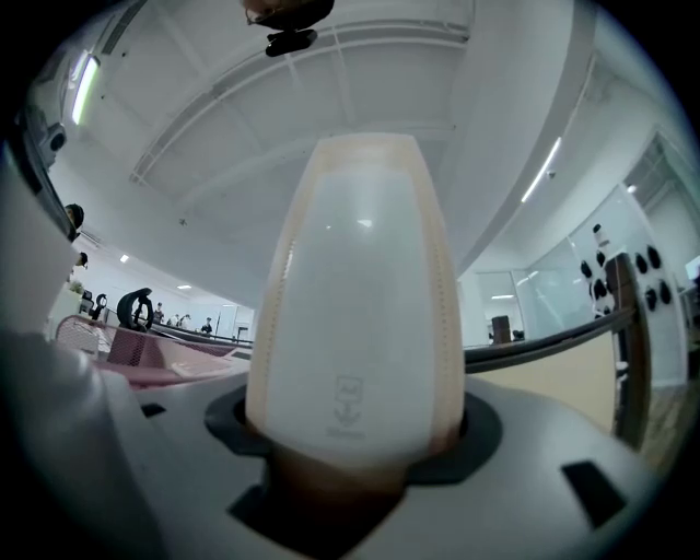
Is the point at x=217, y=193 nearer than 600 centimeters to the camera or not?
yes
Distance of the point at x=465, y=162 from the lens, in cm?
about 152.9 centimeters
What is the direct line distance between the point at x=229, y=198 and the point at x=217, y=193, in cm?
about 28.5 centimeters
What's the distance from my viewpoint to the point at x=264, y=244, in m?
about 4.142 meters
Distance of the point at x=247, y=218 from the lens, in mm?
about 3299 millimeters
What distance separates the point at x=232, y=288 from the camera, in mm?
about 4540 millimeters
